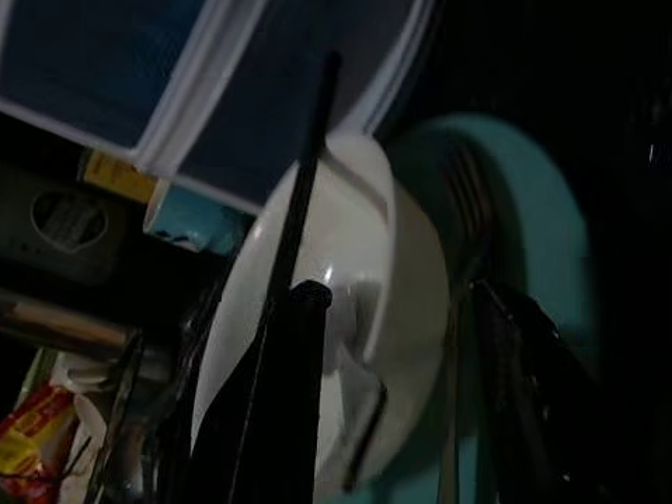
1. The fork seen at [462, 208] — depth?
19.9 centimetres
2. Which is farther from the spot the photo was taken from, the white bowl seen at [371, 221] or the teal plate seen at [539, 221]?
The white bowl
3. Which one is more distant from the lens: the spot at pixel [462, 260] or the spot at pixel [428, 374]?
The spot at pixel [462, 260]
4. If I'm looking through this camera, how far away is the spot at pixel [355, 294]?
19.7 centimetres
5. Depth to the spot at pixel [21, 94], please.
31.2 centimetres
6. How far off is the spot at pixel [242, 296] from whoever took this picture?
26.0 centimetres
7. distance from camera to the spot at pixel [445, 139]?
22.5 centimetres
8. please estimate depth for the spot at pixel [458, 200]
20.2 centimetres
